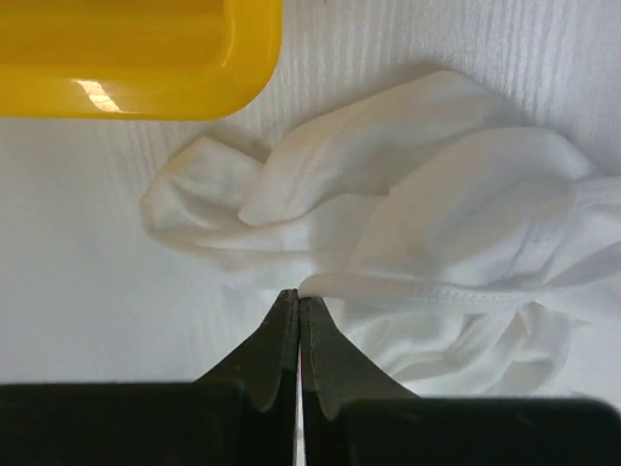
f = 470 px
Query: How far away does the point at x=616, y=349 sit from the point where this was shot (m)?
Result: Approximately 0.191 meters.
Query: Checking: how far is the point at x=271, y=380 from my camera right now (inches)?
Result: Approximately 3.1 inches.
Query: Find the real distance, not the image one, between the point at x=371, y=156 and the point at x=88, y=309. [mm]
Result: Approximately 146 millimeters.
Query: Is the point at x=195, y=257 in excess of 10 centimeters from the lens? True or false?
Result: True.
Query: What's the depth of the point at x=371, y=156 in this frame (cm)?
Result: Approximately 16.2 centimeters.
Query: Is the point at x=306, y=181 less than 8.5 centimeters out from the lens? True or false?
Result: False.
